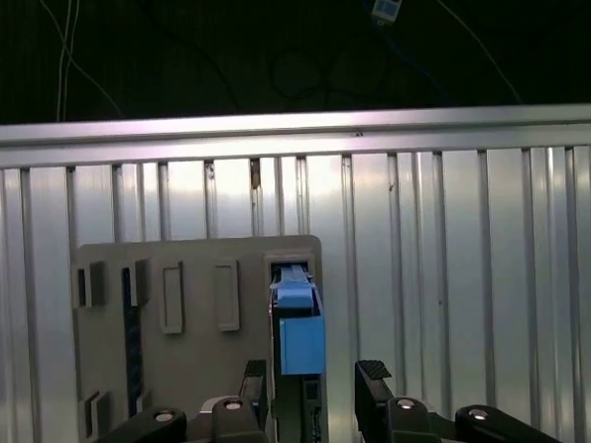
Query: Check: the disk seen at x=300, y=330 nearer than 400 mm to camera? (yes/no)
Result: Yes
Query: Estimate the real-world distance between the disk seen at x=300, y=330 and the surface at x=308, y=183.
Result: The distance is about 182 mm.
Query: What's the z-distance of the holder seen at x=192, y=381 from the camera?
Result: Depth: 328 mm.
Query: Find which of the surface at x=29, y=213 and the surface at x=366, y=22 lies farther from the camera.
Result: The surface at x=366, y=22 lies farther out.
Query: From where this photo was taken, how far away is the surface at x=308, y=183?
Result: It's about 343 mm away.
